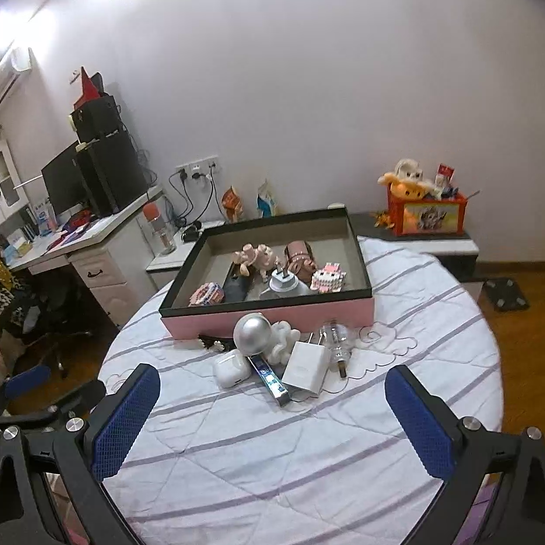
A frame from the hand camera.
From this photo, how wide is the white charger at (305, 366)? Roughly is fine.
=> About 41 millimetres, judging by the image.
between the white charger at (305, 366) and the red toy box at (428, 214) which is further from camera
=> The red toy box is more distant.
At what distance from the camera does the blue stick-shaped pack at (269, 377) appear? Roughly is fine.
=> 282 millimetres.
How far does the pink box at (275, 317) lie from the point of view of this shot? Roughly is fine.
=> Its depth is about 327 millimetres.
